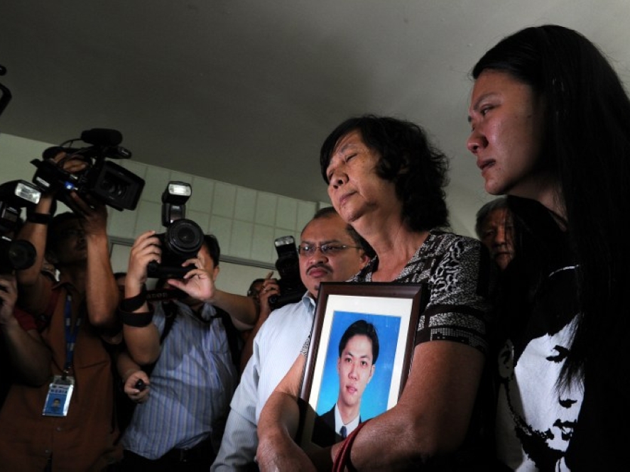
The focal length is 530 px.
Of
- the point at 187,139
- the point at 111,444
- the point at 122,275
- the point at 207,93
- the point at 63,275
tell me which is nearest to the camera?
the point at 111,444

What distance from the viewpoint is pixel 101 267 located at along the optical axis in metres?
1.82

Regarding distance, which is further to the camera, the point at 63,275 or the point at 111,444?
the point at 63,275

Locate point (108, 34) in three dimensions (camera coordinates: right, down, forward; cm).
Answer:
(-104, -101, 268)

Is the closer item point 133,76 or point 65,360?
point 65,360

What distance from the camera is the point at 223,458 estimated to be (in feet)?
4.48

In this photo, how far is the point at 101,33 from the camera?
8.79ft

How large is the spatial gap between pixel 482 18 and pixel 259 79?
1.22 metres

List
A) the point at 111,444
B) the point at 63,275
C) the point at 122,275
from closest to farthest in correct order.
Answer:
the point at 111,444 → the point at 63,275 → the point at 122,275

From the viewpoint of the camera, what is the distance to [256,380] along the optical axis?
1.50m

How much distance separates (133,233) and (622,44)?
3.48 m

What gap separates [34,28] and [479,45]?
2202mm

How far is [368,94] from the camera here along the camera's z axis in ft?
9.80

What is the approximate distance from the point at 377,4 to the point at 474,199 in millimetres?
2210

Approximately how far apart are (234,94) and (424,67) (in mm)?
1101

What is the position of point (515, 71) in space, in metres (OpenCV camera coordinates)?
(0.29, -0.24, 0.77)

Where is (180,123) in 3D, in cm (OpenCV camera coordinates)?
(-89, -74, 350)

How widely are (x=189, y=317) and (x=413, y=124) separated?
123cm

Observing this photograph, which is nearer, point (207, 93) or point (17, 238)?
point (17, 238)

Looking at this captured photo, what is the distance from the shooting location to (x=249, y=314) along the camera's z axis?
2057 millimetres

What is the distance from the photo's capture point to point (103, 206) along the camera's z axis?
1876 mm

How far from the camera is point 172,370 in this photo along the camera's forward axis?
6.12 feet

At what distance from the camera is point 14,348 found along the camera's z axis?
1606 millimetres
